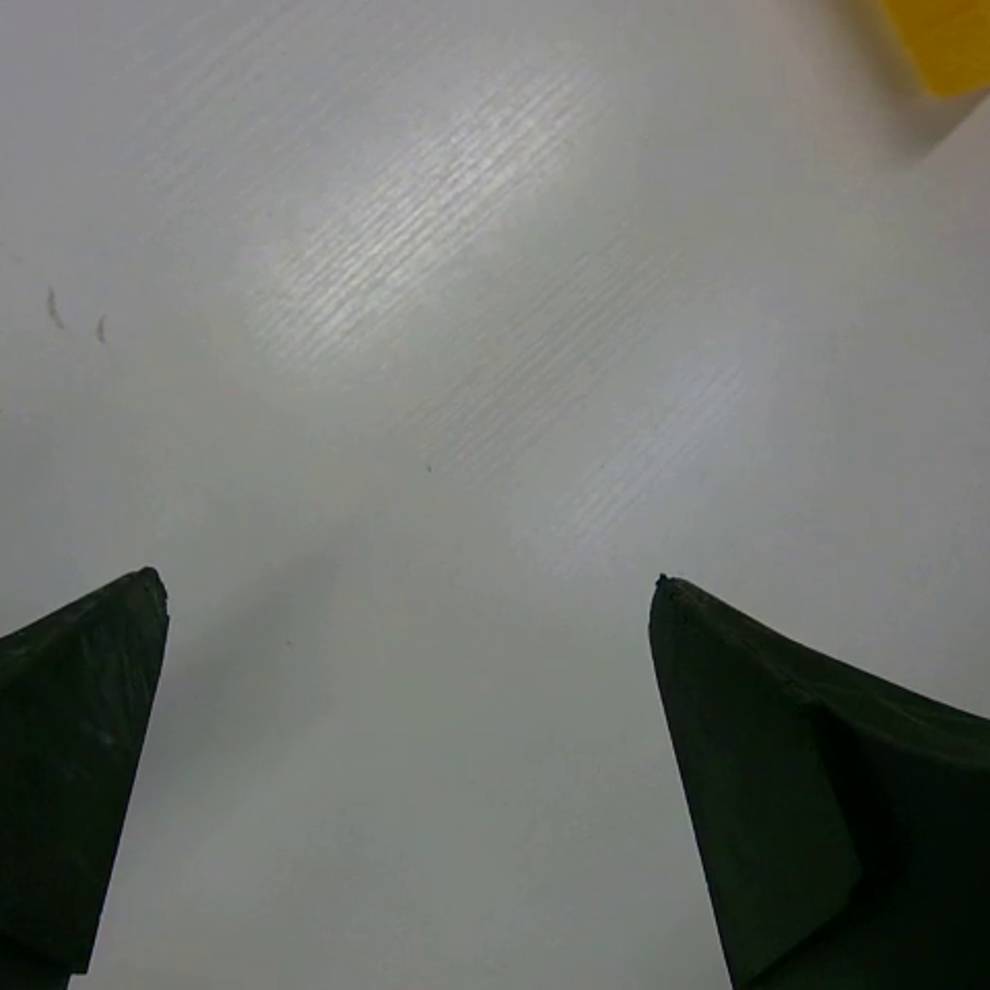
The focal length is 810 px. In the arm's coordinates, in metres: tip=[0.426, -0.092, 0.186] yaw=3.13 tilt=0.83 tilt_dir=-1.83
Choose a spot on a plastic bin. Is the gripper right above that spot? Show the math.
Plastic bin: pixel (988, 42)
Where the gripper would land: (316, 510)
Offset right in the image ~ 0.280 m
Offset up in the image ~ 0.190 m
Image right, in the arm's axes = (cos(yaw), sin(yaw)) = (cos(3.13), sin(3.13)) = (-1.000, 0.012)
Image up, in the arm's axes = (-sin(yaw), cos(yaw)) = (-0.012, -1.000)
Move = offset right * image right + offset up * image up = 0.280 * (-1.000, 0.012) + 0.190 * (-0.012, -1.000) = (-0.282, -0.187) m
Goal = tip + move = (0.426, -0.092) + (-0.282, -0.187) = (0.144, -0.279) m
Distance to move = sqrt((-0.282)**2 + (-0.187)**2) = 0.338 m
Lined up (within 0.02 m)? 0.338 >= 0.02, so no
